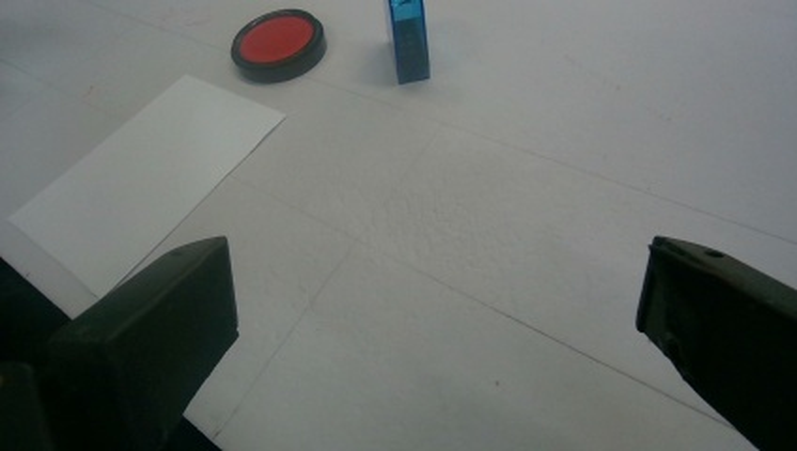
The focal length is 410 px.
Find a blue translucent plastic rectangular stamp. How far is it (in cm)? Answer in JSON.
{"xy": [410, 51], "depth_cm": 25.1}
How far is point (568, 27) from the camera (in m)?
0.281
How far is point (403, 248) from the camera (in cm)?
20.5
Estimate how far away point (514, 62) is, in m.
0.268
